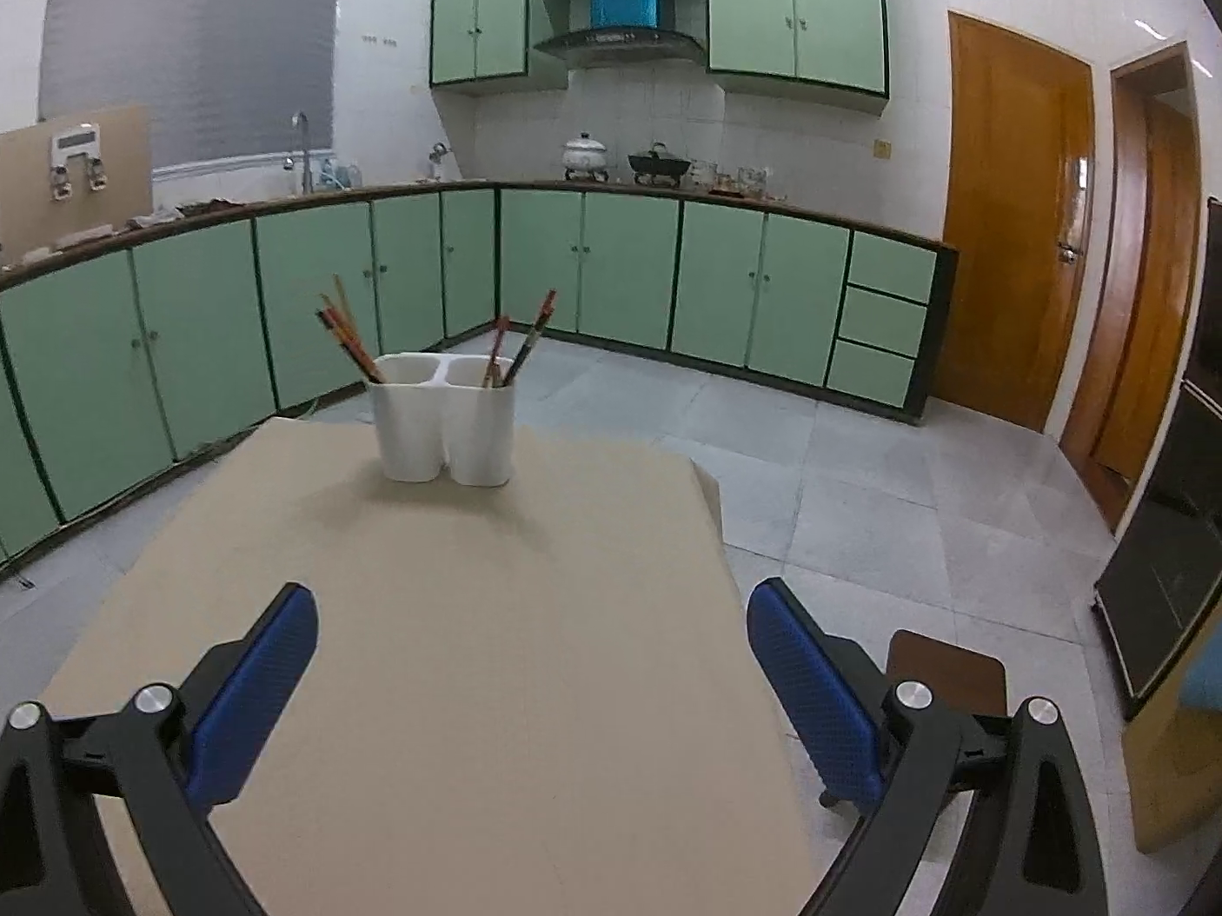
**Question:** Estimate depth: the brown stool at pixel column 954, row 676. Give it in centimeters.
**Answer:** 58.0 centimeters

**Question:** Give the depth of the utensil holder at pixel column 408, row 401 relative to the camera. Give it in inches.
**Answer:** 20.2 inches

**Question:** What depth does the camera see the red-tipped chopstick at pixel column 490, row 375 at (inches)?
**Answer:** 19.6 inches

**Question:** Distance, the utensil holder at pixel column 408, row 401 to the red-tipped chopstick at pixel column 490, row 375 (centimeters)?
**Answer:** 8.6 centimeters

